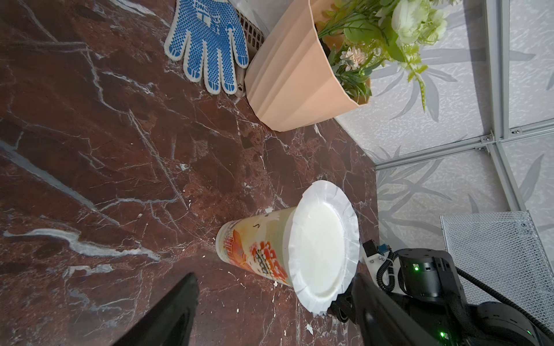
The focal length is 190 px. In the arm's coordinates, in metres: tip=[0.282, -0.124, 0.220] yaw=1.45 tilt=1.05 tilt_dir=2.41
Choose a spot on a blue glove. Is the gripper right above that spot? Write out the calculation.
Blue glove: at (205, 30)
Spot straight below the gripper: (155, 258)
Error right in the image ~ 0.016 m
Error up in the image ~ 0.353 m
Image right, in the arm's axes = (cos(yaw), sin(yaw)) = (cos(1.45), sin(1.45)) = (0.121, 0.993)
Image up, in the arm's axes = (-sin(yaw), cos(yaw)) = (-0.993, 0.121)
Move = error right * image right + error up * image up = 0.016 * (0.121, 0.993) + 0.353 * (-0.993, 0.121) = (-0.349, 0.059) m
New position = tip + move = (0.282, -0.124) + (-0.349, 0.059) = (-0.067, -0.065) m
Length of the move = sqrt((-0.349)**2 + 0.059**2) = 0.354 m
Lined up (within 0.02 m)? 0.354 >= 0.02, so no
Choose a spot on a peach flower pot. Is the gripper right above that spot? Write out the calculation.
Peach flower pot: at (297, 95)
Spot straight below the gripper: (155, 258)
Error right in the image ~ 0.134 m
Error up in the image ~ 0.225 m
Image right, in the arm's axes = (cos(yaw), sin(yaw)) = (cos(1.45), sin(1.45)) = (0.121, 0.993)
Image up, in the arm's axes = (-sin(yaw), cos(yaw)) = (-0.993, 0.121)
Move = error right * image right + error up * image up = 0.134 * (0.121, 0.993) + 0.225 * (-0.993, 0.121) = (-0.207, 0.160) m
New position = tip + move = (0.282, -0.124) + (-0.207, 0.160) = (0.075, 0.036) m
Length of the move = sqrt((-0.207)**2 + 0.160**2) = 0.262 m
Lined up (within 0.02 m)? 0.262 >= 0.02, so no
